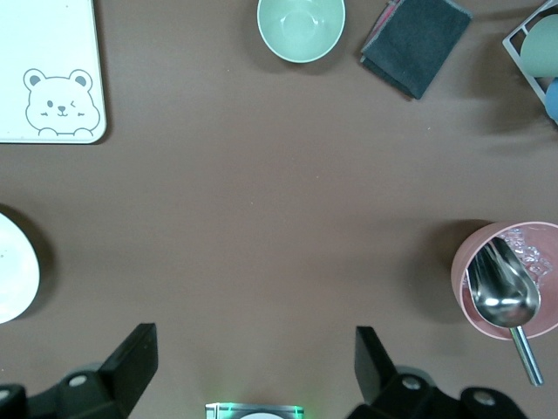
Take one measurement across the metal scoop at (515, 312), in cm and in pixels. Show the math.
Real size ≈ 7.9 cm
Edge pixels: (496, 326), (540, 295)
Size in the image = √((540 - 496)² + (326 - 295)²) = 54 px
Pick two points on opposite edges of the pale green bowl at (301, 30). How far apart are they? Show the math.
Real size ≈ 11.5 cm
Edge pixels: (260, 31), (342, 31)
Size in the image = 342 - 260 = 82 px
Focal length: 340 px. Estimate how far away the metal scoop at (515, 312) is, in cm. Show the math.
Distance = focal length · real size / size in the image = 340 · 7.9 / 54 = 49.7 cm
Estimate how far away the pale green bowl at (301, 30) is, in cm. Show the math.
Distance = focal length · real size / size in the image = 340 · 11.5 / 82 = 47.7 cm
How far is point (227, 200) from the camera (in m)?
0.57
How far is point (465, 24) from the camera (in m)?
0.50
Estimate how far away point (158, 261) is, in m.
0.59
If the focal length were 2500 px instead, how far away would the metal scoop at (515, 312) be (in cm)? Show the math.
Distance = focal length · real size / size in the image = 2500 · 7.9 / 54 = 365.7 cm
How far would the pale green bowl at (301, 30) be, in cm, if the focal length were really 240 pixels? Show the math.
Distance = focal length · real size / size in the image = 240 · 11.5 / 82 = 33.7 cm
